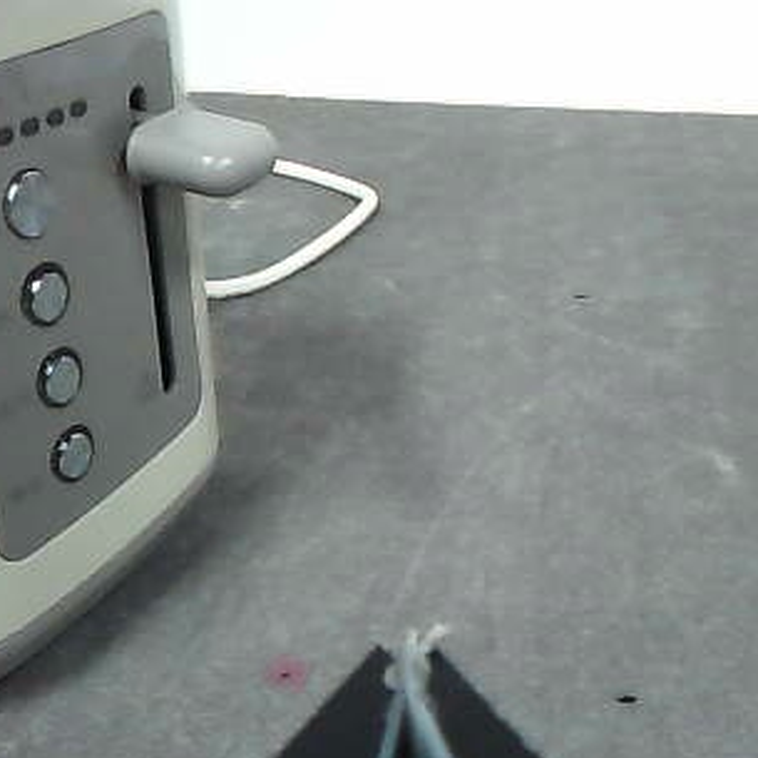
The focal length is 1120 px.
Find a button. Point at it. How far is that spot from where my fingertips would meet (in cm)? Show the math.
Where the fingertips would meet: pixel (423, 667), depth ≈ 13.4 cm
Button: pixel (26, 205), depth ≈ 23.6 cm
Forward = object depth - fingertip depth = 23.6 - 13.4 = 10.2 cm
Right of the fingertips ≈ -8.4 cm
Down from the fingertips ≈ -7.8 cm
Total distance = √(forward² + right² + down²) = √(10.2² + (-8.4)² + (-7.8)²) = 15.3 cm
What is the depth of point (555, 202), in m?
0.599
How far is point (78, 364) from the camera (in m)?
0.264
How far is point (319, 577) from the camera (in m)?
0.334
